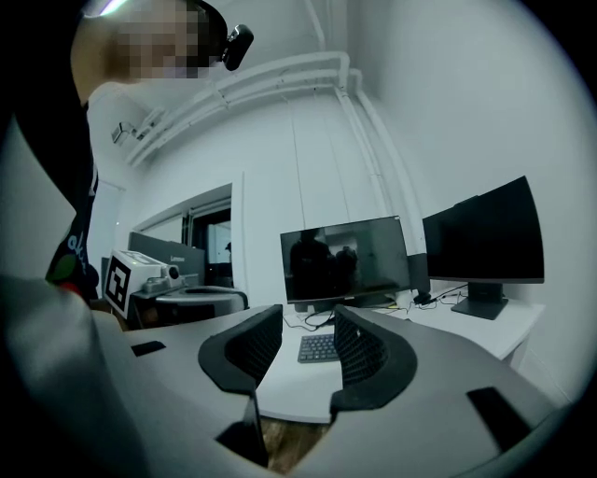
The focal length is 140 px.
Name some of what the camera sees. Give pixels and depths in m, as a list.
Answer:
- keyboard (320,348): 0.383 m

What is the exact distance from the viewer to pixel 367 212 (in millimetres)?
890

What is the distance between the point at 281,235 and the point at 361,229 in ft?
1.311

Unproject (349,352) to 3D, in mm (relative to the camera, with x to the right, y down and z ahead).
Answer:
(31, 80, 80)

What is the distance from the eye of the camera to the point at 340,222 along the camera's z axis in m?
0.907

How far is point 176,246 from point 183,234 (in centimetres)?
111.5

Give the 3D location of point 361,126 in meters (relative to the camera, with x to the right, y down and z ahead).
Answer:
(0.456, -0.893, 0.920)

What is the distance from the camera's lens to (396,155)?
831 mm

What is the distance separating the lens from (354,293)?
610 millimetres

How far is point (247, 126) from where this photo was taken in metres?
1.206

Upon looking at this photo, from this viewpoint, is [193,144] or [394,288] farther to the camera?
[193,144]

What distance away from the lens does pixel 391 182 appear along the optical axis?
2.882 ft

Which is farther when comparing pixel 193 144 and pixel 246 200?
pixel 193 144

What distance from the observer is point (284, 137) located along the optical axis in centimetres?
109.5

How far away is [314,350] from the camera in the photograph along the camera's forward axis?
1.241 ft

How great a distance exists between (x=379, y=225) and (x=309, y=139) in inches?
36.72

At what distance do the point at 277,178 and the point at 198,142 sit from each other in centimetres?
138.2

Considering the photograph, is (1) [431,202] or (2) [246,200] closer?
(1) [431,202]
